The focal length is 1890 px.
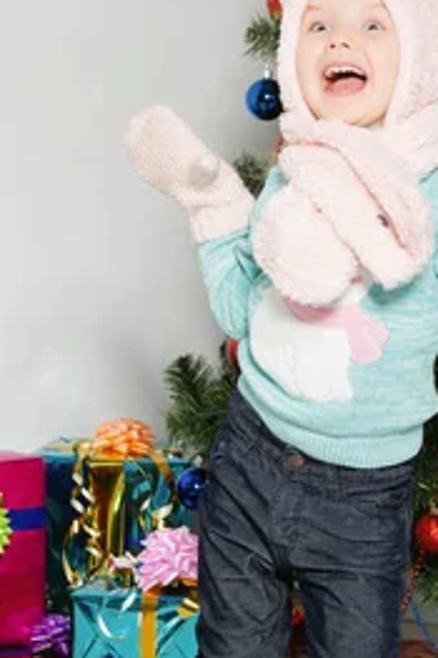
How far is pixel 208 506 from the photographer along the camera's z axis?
6.58ft

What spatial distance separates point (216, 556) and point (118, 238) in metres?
1.02

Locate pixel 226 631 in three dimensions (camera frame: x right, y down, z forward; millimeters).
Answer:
(8, 315, 1976)

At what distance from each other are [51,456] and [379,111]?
2.60ft

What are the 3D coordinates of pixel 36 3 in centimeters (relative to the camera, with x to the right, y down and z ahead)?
(-27, -48, 278)

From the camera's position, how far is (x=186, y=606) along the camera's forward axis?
7.44ft

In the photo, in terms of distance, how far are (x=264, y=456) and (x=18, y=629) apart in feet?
2.00

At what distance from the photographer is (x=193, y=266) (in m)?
3.01

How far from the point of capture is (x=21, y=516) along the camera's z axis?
7.99ft

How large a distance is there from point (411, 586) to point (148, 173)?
0.68m

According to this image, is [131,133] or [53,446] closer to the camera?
[131,133]

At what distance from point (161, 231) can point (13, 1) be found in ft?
1.44

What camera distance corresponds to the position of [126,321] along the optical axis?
2.94 m

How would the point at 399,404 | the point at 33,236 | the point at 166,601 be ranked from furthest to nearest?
1. the point at 33,236
2. the point at 166,601
3. the point at 399,404

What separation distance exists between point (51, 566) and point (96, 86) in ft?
2.49

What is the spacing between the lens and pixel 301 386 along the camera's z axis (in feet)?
6.18

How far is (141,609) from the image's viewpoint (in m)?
2.27

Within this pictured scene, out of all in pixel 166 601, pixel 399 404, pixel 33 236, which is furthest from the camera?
pixel 33 236

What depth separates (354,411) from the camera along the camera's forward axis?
1.89m

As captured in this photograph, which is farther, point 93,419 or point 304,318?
point 93,419

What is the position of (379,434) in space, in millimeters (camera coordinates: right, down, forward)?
(162, 106, 1904)

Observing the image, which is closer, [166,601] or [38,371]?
[166,601]

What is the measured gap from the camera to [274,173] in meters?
2.03
